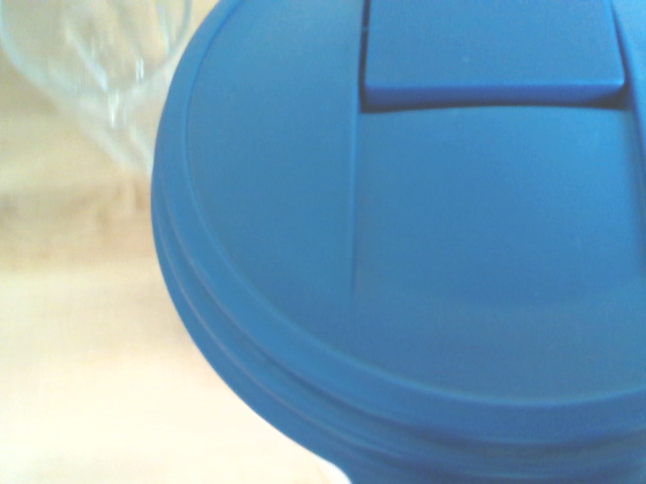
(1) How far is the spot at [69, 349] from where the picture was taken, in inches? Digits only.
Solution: 14.6
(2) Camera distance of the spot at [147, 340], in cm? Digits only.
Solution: 37.0
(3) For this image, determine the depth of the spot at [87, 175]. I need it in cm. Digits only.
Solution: 39.7
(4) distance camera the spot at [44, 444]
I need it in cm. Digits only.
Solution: 35.4
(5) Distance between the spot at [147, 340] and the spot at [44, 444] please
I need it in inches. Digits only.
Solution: 3.1
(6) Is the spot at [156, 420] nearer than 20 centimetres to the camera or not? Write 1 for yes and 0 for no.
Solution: 0
